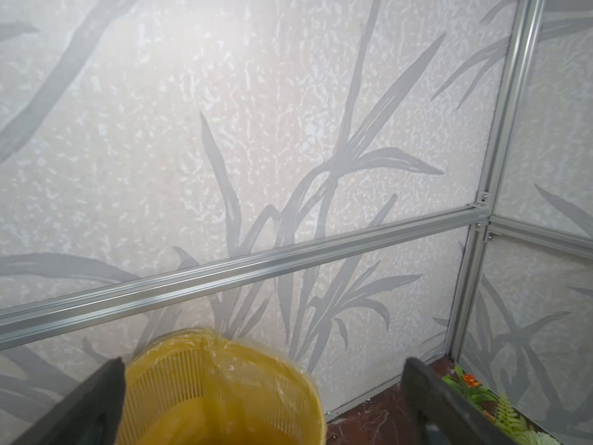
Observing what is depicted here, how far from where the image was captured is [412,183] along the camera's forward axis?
23.40 inches

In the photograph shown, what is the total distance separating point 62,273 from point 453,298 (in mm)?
860

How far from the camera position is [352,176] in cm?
50.8

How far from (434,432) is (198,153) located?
34.8 centimetres

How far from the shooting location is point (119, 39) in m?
0.28

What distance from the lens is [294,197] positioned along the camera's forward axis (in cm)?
45.6

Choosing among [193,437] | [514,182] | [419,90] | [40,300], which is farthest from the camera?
[514,182]

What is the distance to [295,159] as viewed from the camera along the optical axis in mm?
437

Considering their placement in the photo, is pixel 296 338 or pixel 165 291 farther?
pixel 296 338

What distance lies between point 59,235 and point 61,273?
0.150ft

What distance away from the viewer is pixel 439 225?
634 millimetres

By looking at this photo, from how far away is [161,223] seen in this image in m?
0.35

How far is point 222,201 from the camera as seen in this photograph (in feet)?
1.29

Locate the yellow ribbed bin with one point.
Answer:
(223,400)

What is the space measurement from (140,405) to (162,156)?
30.1 centimetres

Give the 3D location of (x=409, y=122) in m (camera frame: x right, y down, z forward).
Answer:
(0.203, -0.172, 0.542)

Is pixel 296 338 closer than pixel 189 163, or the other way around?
pixel 189 163

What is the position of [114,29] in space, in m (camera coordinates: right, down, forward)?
(-0.194, -0.192, 0.272)
